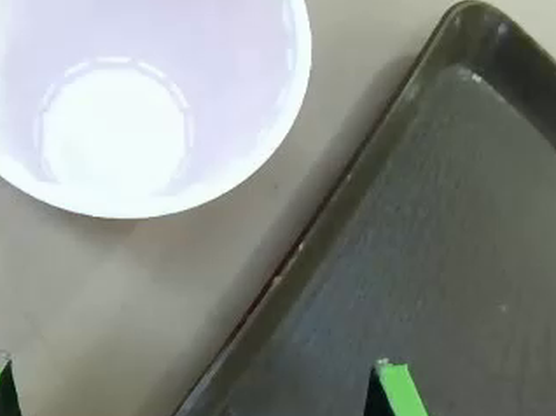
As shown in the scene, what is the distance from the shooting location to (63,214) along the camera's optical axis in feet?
0.719

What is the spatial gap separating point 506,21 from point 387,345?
14.6 cm

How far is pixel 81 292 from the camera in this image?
216mm

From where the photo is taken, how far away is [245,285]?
0.228 meters

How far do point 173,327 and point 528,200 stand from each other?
0.161 m

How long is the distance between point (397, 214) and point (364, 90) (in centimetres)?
5.2

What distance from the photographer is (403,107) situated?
252 mm

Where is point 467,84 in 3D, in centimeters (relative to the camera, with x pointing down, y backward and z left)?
(-5.4, -27.2, -8.5)

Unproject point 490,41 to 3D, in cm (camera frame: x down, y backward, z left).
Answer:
(-7.3, -26.8, -9.6)

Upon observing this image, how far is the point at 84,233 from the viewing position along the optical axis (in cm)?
22.0

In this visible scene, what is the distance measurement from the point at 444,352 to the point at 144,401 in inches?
4.81

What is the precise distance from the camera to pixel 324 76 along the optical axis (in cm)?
25.5

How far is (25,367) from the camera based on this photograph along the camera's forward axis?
8.12 inches

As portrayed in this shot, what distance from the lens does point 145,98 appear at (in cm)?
22.1

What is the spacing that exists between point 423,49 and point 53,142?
5.84 inches

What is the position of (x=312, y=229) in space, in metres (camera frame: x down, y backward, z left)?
(0.008, -0.231, -0.013)

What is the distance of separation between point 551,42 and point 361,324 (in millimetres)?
161

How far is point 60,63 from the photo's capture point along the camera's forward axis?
0.206 m
